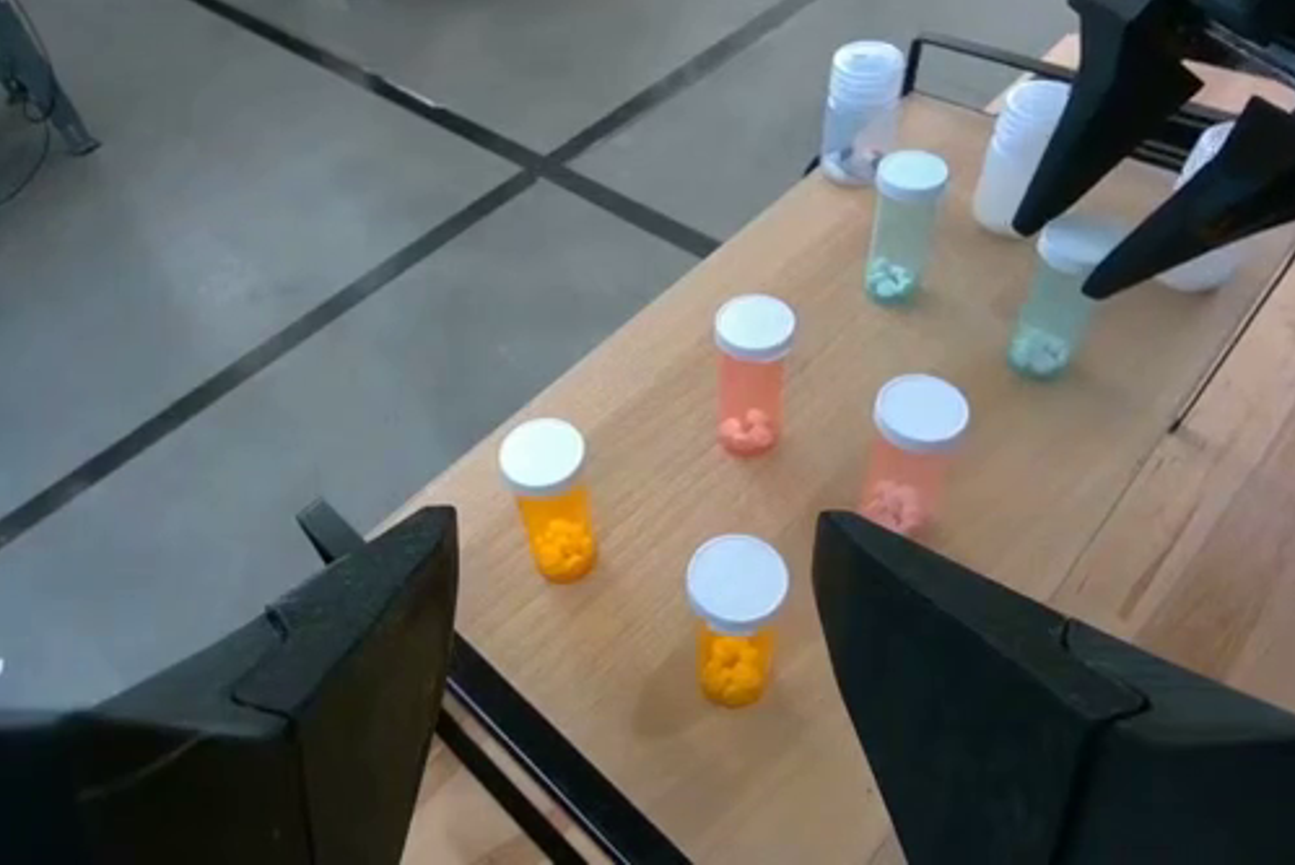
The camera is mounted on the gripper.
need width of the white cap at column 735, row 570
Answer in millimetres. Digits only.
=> 27
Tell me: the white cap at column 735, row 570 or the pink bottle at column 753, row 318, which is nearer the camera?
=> white cap
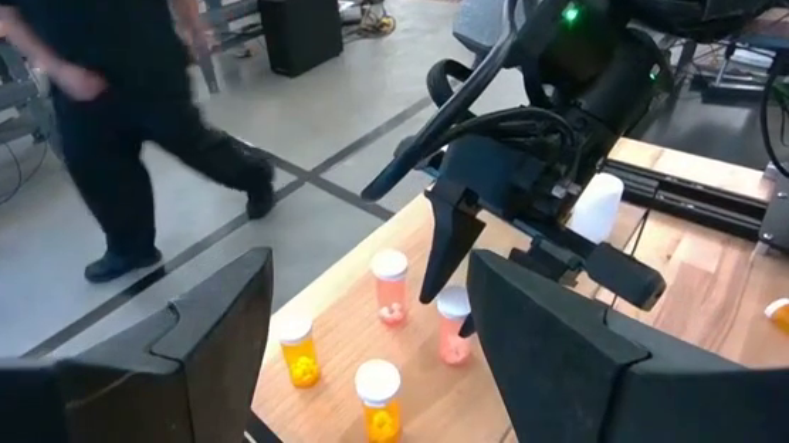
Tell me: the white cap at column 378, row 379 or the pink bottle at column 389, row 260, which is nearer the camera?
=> white cap
